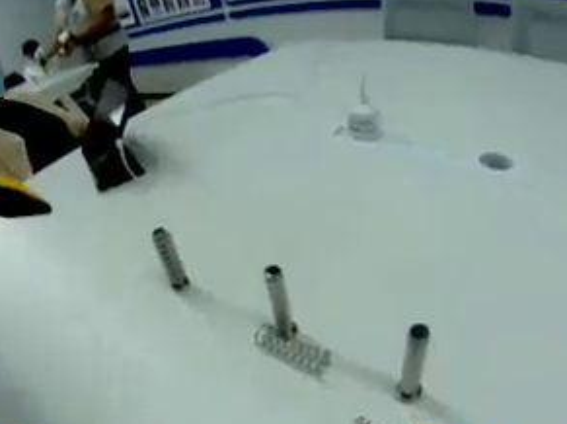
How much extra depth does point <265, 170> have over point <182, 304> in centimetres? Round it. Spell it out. Seventeen centimetres
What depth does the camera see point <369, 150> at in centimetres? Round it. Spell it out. Forty-nine centimetres
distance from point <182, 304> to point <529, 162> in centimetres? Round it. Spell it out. Forty centimetres
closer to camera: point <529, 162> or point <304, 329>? Point <304, 329>
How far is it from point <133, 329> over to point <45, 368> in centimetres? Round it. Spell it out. Eight centimetres
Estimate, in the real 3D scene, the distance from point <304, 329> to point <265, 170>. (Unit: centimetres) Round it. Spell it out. Twenty-five centimetres
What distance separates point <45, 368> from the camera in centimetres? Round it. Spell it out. Twenty-seven centimetres
